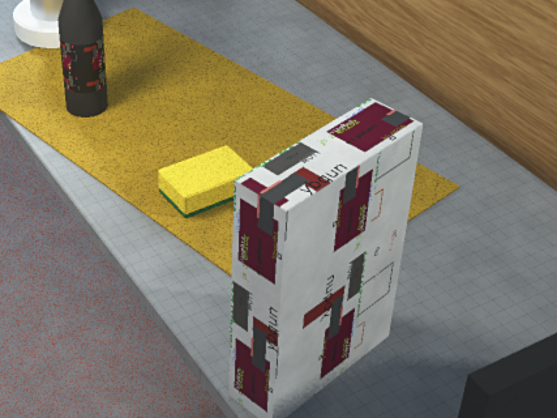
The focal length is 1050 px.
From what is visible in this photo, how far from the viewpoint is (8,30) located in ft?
5.431

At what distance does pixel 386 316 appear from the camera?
3.710 feet

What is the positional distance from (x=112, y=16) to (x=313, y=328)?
0.862 meters

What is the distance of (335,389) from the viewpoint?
1094mm

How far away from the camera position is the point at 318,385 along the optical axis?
1.084 metres

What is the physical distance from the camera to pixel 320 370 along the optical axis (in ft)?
3.506

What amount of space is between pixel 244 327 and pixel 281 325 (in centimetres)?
5.2

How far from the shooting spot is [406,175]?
101.1 cm

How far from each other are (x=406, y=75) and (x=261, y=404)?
2.864 ft

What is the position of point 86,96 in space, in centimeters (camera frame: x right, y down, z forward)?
(-26.6, -15.7, 144.4)

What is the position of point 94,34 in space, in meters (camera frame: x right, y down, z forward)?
(-0.246, -0.233, 1.395)

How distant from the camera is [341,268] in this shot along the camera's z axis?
999 millimetres

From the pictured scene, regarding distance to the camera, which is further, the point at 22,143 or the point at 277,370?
the point at 22,143

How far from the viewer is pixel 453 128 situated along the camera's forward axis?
1.485 meters

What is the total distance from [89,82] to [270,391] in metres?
0.598
